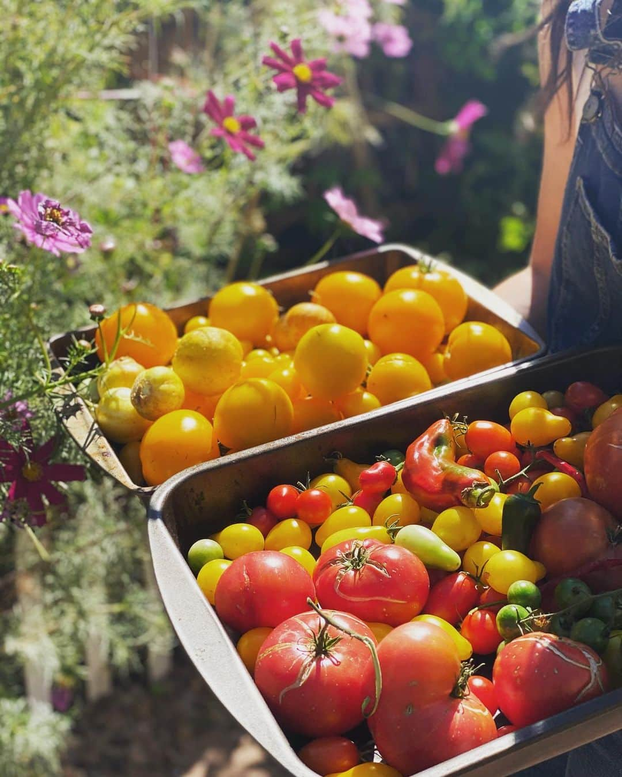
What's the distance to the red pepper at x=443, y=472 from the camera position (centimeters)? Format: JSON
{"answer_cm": 83.8}
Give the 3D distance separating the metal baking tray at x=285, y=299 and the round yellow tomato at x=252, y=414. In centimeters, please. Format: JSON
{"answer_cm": 23.6}
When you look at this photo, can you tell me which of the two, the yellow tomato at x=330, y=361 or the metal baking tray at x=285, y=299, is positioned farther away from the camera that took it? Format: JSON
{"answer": "metal baking tray"}
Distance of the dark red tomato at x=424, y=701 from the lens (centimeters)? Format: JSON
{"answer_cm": 72.4}
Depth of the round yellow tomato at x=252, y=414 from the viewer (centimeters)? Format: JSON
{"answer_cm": 89.9}
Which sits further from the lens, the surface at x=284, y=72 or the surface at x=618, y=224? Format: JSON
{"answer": "surface at x=284, y=72"}
